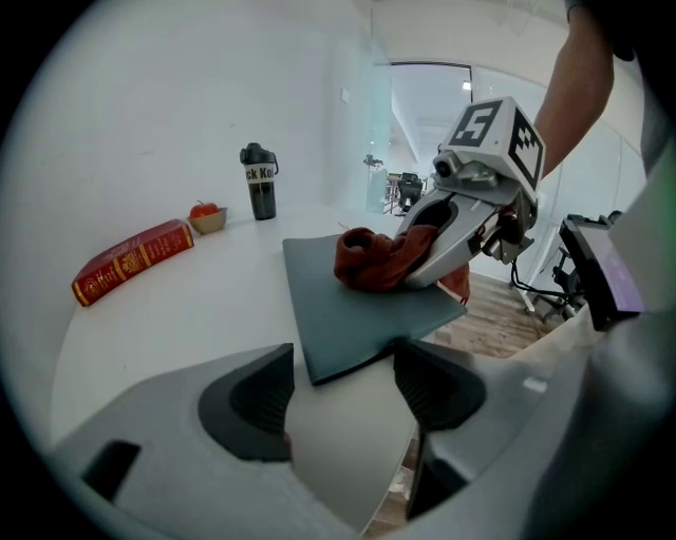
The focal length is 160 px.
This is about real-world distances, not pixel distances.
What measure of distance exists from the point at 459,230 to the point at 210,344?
23.1cm

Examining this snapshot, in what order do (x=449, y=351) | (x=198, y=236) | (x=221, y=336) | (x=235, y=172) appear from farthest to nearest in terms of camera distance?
(x=235, y=172)
(x=198, y=236)
(x=221, y=336)
(x=449, y=351)

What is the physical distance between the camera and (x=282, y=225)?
393 millimetres

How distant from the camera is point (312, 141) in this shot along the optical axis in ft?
2.212

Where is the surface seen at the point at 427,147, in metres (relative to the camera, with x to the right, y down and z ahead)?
(1.943, -2.760, 2.808)

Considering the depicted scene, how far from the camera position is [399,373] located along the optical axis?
78 mm

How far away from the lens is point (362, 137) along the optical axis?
1044 mm

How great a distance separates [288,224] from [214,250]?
19.4 cm

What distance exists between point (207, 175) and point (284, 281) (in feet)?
1.638

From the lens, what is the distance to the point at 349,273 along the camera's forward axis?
0.478ft

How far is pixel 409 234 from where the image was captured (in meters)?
0.130

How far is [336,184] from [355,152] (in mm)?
353

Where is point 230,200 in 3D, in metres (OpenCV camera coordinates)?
(-0.386, -0.239, 0.468)

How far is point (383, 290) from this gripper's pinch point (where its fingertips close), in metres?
0.056

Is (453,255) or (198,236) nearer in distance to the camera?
(453,255)

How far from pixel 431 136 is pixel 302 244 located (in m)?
4.366

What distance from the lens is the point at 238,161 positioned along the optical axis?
17.09 inches

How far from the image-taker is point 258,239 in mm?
304

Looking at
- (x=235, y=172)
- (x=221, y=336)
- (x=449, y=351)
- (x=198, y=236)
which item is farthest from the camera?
(x=235, y=172)

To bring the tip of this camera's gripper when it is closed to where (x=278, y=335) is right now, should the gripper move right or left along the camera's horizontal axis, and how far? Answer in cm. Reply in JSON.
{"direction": "left", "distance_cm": 6.0}

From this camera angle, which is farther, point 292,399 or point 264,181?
point 264,181

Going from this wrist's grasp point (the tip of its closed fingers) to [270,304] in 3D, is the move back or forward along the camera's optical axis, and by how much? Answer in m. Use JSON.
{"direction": "forward", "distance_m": 0.042}

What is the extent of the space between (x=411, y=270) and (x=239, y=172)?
630 mm

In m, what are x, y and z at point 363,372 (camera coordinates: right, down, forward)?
(0.014, 0.064, 0.087)

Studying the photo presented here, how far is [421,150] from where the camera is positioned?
9.467 feet

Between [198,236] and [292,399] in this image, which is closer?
[292,399]

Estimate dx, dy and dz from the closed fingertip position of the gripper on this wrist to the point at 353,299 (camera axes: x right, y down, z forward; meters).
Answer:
(0.003, -0.027, 0.027)
